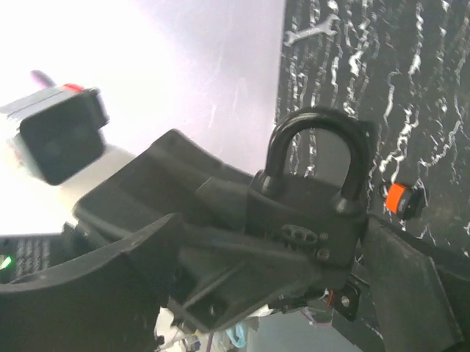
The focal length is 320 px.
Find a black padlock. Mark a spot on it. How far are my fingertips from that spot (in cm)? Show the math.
Where the fingertips would meet: at (271, 220), depth ≈ 14.9 cm
Black padlock: at (305, 213), depth ≈ 13.5 cm
Ahead = object depth − fingertip depth = 13.5 − 14.9 = -1.4 cm
Right of the fingertips ≈ 1.5 cm
Down from the fingertips ≈ -0.5 cm
Distance = √(ahead² + right² + down²) = √((-1.4)² + 1.5² + (-0.5)²) = 2.1 cm
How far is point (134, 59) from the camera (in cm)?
67.1
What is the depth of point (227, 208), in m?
0.18
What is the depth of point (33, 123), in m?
0.15
